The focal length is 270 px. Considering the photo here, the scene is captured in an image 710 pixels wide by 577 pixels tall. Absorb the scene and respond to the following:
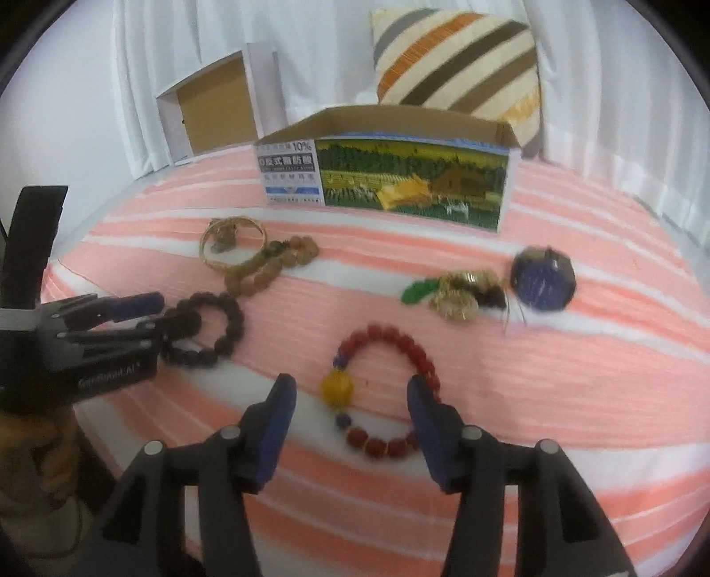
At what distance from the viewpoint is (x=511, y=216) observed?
0.829 ft

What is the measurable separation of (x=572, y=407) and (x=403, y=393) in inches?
3.99

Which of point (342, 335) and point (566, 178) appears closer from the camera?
point (342, 335)

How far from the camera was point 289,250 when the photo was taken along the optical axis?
229mm

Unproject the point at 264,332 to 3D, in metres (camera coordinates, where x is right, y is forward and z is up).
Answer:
(-0.055, 0.168, -0.017)

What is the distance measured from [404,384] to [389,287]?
7.5 cm

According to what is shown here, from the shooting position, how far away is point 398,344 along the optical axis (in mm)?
152

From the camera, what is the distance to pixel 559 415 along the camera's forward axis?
106 mm

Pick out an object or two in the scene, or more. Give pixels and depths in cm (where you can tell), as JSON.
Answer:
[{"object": "red bead bracelet", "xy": [386, 390]}, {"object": "green stone", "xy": [416, 290], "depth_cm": 18.0}, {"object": "striped bed", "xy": [577, 355], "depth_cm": 12.9}, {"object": "open carton", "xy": [386, 178], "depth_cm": 23.4}]

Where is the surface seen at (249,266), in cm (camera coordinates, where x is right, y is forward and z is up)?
(-8.3, 21.2, 3.1)

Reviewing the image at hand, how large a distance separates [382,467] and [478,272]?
5.36 inches

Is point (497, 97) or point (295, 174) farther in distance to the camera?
point (497, 97)

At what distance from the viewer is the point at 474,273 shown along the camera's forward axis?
6.74 inches

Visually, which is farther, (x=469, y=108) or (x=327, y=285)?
(x=469, y=108)

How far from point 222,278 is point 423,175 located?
0.195 metres

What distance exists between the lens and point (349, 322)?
0.168m

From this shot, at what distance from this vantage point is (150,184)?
0.614m

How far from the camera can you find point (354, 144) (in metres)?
0.219
